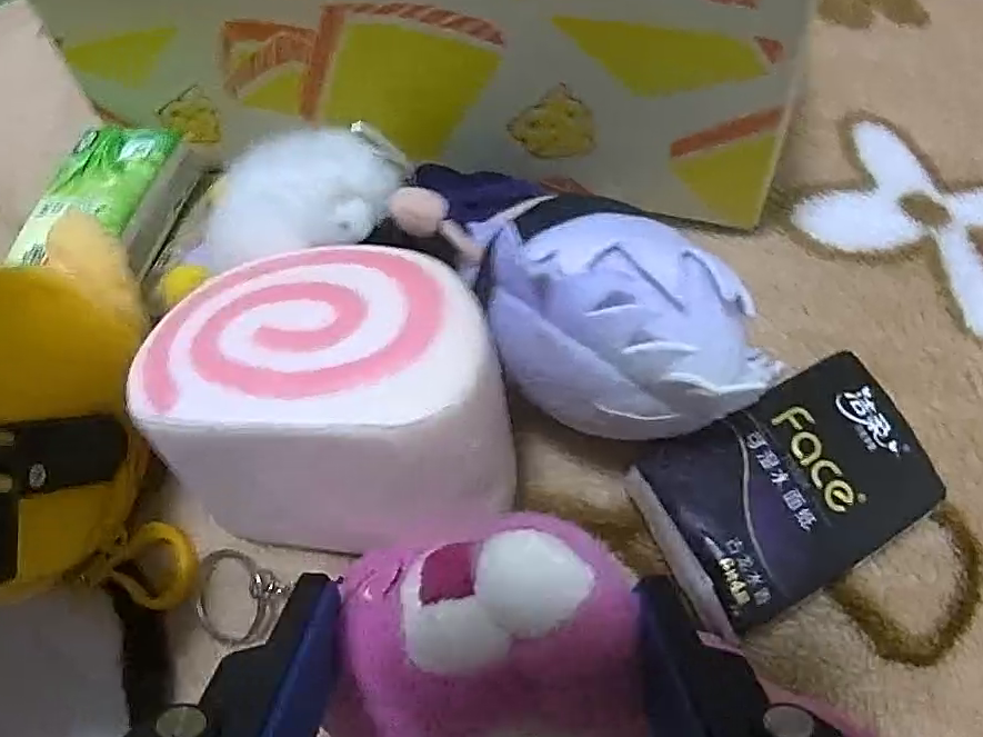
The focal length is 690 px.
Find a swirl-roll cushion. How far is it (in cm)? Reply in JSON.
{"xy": [322, 402], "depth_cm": 11.7}
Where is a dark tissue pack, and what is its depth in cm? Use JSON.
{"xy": [800, 491], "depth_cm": 13.4}
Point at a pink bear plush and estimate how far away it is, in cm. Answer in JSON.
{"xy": [522, 680], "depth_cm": 10.5}
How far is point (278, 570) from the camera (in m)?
0.163
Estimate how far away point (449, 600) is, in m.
0.110
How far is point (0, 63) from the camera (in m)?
0.316
